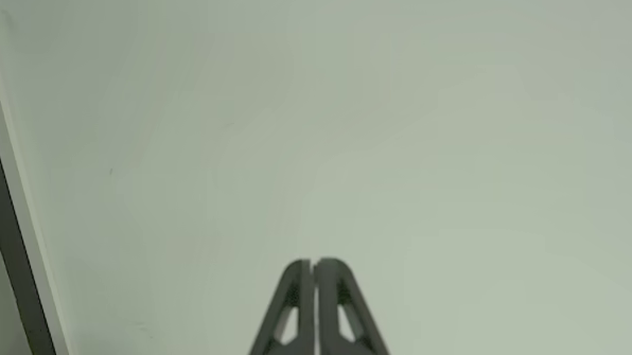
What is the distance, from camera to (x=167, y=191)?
75.0cm

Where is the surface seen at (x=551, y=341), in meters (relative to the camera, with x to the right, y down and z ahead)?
(0.395, 0.274, 0.841)

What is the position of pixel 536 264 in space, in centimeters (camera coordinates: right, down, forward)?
(33.9, 13.4, 79.0)

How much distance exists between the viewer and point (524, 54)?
0.676 metres

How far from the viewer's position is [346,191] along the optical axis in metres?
0.748

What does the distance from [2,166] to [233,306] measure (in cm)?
40.0

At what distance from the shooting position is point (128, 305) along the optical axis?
82.6 cm

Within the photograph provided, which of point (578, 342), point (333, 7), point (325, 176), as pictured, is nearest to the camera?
point (333, 7)

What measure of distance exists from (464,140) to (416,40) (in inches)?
5.96

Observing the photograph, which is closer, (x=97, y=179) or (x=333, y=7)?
(x=333, y=7)

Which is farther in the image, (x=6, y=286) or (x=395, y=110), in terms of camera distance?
(x=6, y=286)

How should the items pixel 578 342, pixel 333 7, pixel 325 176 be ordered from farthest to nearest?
pixel 578 342, pixel 325 176, pixel 333 7

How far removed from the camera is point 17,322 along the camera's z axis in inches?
32.40

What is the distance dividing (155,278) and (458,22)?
575 mm

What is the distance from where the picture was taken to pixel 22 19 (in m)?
0.663

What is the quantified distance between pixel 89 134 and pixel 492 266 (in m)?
0.625

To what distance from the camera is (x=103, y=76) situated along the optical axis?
0.690 metres

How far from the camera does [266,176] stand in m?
0.739

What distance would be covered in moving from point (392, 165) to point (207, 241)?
300 millimetres

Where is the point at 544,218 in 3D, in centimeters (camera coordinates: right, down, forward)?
(33.6, 6.1, 76.1)

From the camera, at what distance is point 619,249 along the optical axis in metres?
0.777

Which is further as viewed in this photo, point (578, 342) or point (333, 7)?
point (578, 342)

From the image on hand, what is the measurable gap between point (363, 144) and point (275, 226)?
17.9cm
